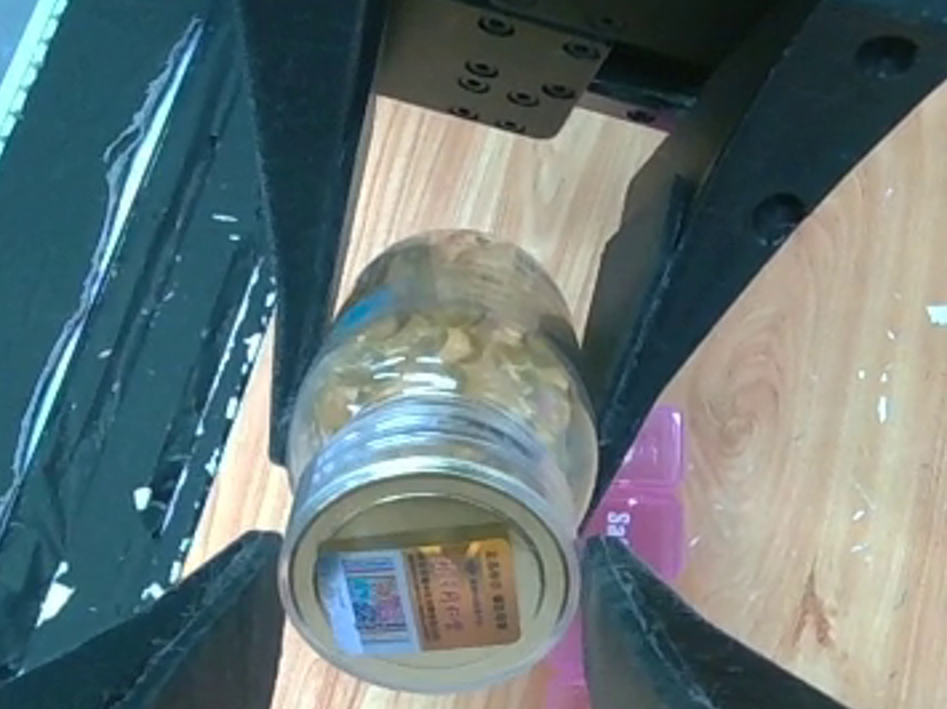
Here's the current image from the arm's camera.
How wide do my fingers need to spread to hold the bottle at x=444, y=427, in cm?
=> 4.9 cm, roughly.
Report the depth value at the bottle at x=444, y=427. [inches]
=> Its depth is about 5.3 in.
